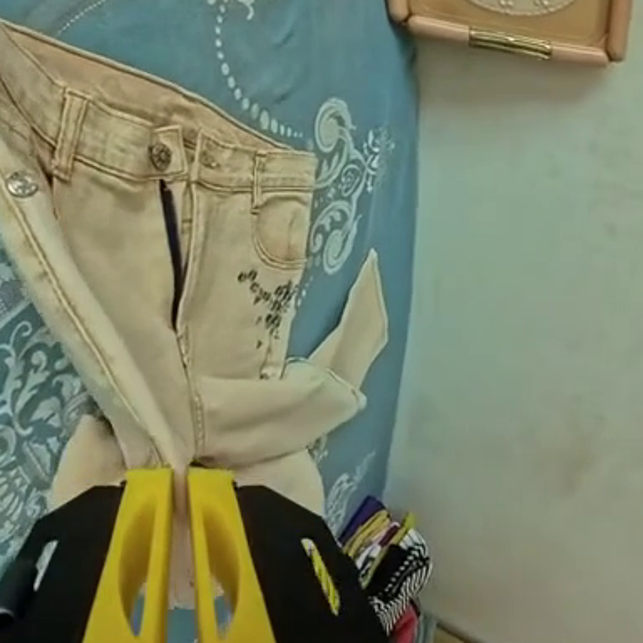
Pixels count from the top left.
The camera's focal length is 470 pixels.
Point (503, 509) closer than point (322, 295)? no
does point (308, 324) exceed 0.4 m in distance from the camera yes
So how far away from us is point (491, 593) in this picture? Close to 1.81 m.
Say the depth of point (432, 246). It's 1.24 m away.
depth check: point (417, 375) vs point (491, 248), which is farther Point (417, 375) is deeper.
